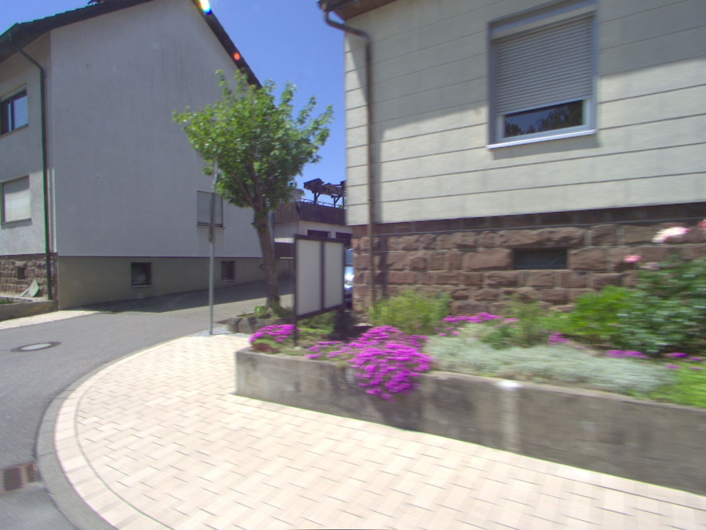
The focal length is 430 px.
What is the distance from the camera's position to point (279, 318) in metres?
7.88

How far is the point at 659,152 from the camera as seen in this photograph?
4685mm

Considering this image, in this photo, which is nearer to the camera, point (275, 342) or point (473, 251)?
point (275, 342)

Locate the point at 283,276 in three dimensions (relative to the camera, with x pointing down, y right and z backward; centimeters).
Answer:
(51, -324, -2022)

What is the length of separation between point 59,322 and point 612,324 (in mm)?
11580

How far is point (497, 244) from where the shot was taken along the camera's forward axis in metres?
5.63

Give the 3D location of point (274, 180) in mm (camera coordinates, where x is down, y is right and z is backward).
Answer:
(-1625, -1580, -8689)

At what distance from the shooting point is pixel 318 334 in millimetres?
5236

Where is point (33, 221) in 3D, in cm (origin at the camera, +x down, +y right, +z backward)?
(-128, -970, -1287)

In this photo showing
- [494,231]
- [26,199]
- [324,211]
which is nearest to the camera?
[494,231]

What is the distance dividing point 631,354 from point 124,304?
43.8ft

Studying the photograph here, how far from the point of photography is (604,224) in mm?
5027

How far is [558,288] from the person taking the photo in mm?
5286

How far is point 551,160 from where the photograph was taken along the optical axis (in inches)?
207

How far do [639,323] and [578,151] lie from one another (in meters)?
2.22

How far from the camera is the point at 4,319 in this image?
36.0 feet

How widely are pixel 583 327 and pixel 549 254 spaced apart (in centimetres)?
155

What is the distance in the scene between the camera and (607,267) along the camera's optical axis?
5026mm

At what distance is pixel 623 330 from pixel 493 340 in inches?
43.6

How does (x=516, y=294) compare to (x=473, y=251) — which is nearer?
(x=516, y=294)

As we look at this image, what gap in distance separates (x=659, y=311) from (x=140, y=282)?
573 inches

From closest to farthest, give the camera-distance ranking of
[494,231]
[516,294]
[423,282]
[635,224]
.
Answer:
[516,294] → [635,224] → [494,231] → [423,282]

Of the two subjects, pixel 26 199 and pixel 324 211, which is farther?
pixel 324 211
